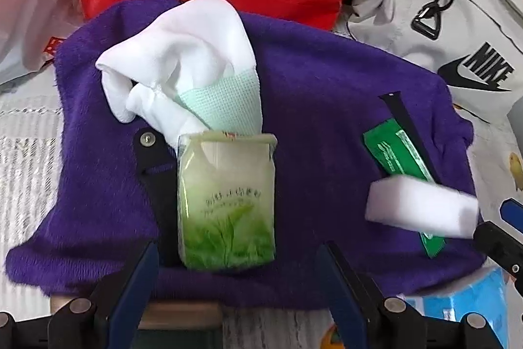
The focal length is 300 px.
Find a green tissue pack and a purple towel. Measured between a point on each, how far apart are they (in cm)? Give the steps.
Green tissue pack: at (225, 201), depth ≈ 15.7 cm
Purple towel: at (320, 104), depth ≈ 24.5 cm
Offset across the image ≈ 10.6 cm
Depth offset = 24.5 - 15.7 = 8.8 cm
Distance = sqrt(offset across the image^2 + depth offset^2) = sqrt(10.6^2 + 8.8^2) = 13.8 cm
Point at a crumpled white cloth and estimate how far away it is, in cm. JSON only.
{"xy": [184, 65], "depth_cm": 16.4}
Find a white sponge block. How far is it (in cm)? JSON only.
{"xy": [420, 209], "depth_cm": 16.9}
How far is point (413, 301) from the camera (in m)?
0.188
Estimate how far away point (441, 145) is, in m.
0.254
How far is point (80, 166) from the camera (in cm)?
15.6
